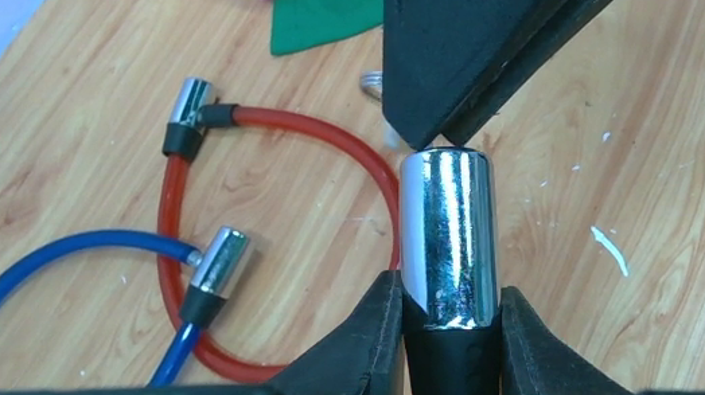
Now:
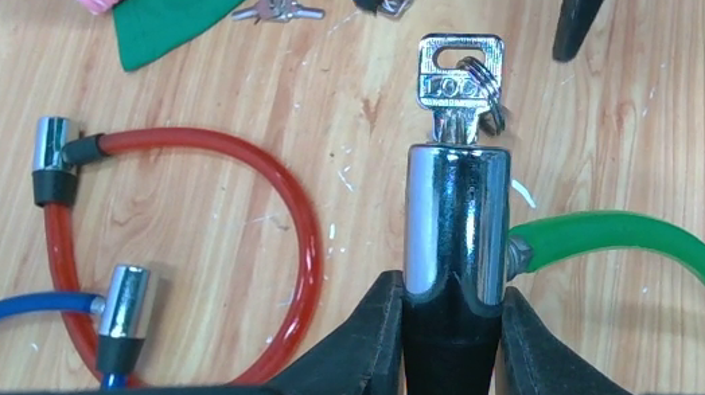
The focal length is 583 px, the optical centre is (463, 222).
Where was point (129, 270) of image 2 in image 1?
[233, 233]
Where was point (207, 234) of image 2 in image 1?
[308, 219]
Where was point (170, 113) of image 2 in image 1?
[301, 101]
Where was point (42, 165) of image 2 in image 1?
[177, 119]
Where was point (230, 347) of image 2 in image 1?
[302, 329]
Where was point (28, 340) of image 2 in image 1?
[120, 272]
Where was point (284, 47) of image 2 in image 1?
hidden
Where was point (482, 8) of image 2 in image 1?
[618, 78]
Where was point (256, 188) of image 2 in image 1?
[363, 189]
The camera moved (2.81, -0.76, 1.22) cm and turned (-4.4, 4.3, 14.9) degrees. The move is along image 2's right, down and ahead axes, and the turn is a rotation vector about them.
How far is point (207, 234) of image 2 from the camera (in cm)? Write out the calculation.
Match in image 1: (308, 219)
Lens distortion: small
Without the rotation = (308, 219) rotated by (4.4, -4.3, -14.9) degrees = (259, 221)
Disparity in x = 259 - 207 = 52 px
Pixels from centre = 259 - 463 = -204 px
Depth = (focal length * move right - pixels from centre * move ahead) / disparity = (583 * 2.81 - (-204) * 1.22) / 52 = (1638.23 - (-248.88)) / 52 = 1887.11 / 52 = 36.3 cm
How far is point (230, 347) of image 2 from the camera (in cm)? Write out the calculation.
Match in image 1: (302, 329)
Lens distortion: small
Without the rotation = (302, 329) rotated by (4.4, -4.3, -14.9) degrees = (285, 329)
Disparity in x = 285 - 230 = 55 px
Pixels from centre = 285 - 463 = -178 px
Depth = (focal length * move right - pixels from centre * move ahead) / disparity = (583 * 2.81 - (-178) * 1.22) / 55 = (1638.23 - (-217.16)) / 55 = 1855.39 / 55 = 33.7 cm
